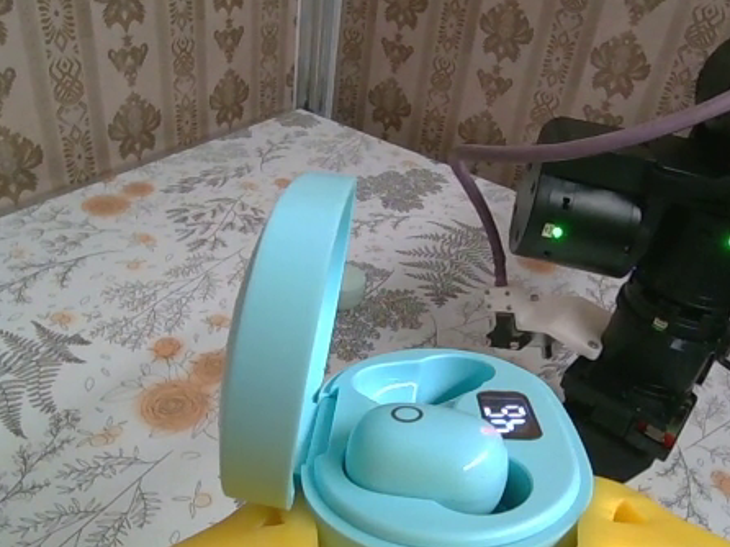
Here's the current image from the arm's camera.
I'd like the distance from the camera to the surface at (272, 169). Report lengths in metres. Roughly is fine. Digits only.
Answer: 0.72
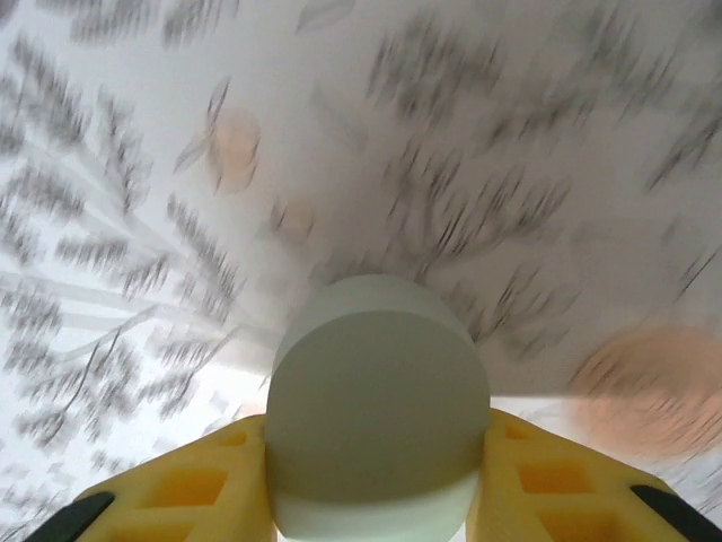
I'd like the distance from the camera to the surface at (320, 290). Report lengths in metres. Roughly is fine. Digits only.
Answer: 0.10
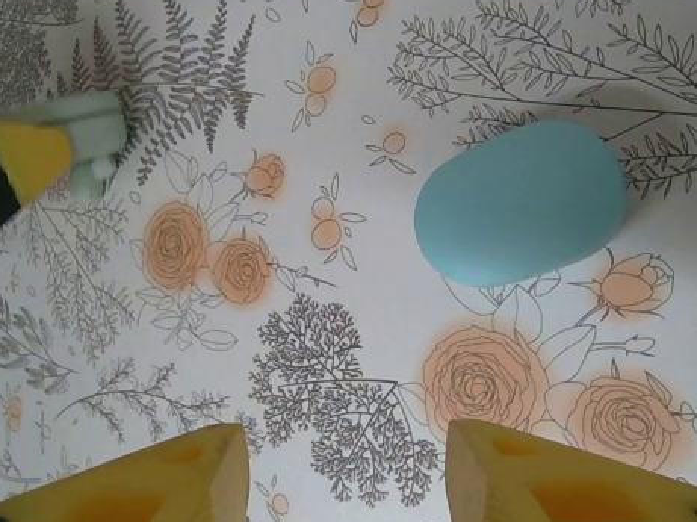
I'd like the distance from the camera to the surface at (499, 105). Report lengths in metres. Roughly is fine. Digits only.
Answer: 0.19
